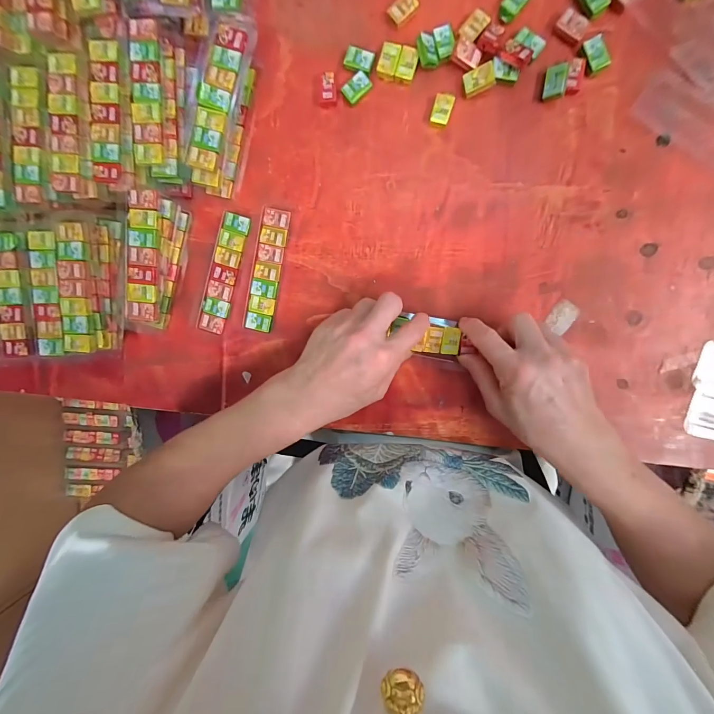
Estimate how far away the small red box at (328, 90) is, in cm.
31.5
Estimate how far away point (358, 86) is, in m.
0.31
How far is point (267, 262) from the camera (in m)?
0.33
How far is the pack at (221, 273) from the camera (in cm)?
33.9
